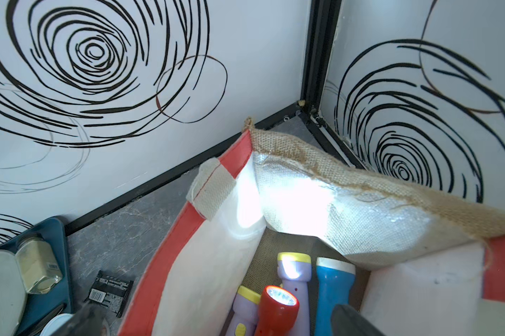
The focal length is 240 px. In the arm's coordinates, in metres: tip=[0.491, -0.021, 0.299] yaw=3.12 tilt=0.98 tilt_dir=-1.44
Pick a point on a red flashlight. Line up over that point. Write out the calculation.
Red flashlight: pixel (278, 307)
Where the gripper would land: (258, 321)
Gap right in the picture ≈ 0.025 m
Gap up in the picture ≈ 0.013 m
Picture right, in the arm's axes = (cos(yaw), sin(yaw)) = (cos(3.12), sin(3.12)) = (-1.000, 0.022)
Picture up, in the arm's axes = (-sin(yaw), cos(yaw)) = (-0.022, -1.000)
Move = gap right × picture right + gap up × picture up = 0.025 × (-1.000, 0.022) + 0.013 × (-0.022, -1.000) = (-0.025, -0.012) m
New position = tip + move = (0.491, -0.021) + (-0.025, -0.012) = (0.466, -0.033) m
Distance to move = √((-0.025)² + (-0.012)²) = 0.028 m
Lined up already (within 0.02 m)? 0.028 ≥ 0.02, so no
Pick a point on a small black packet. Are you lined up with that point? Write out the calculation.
Small black packet: pixel (110, 290)
Where the gripper would land: (258, 321)
Gap right in the picture ≈ -0.246 m
Gap up in the picture ≈ 0.041 m
Picture right, in the arm's axes = (cos(yaw), sin(yaw)) = (cos(3.12), sin(3.12)) = (-1.000, 0.022)
Picture up, in the arm's axes = (-sin(yaw), cos(yaw)) = (-0.022, -1.000)
Move = gap right × picture right + gap up × picture up = -0.246 × (-1.000, 0.022) + 0.041 × (-0.022, -1.000) = (0.245, -0.046) m
New position = tip + move = (0.491, -0.021) + (0.245, -0.046) = (0.736, -0.067) m
Distance to move = √(0.245² + (-0.046)²) = 0.249 m
Lined up (within 0.02 m)? 0.249 ≥ 0.02, so no
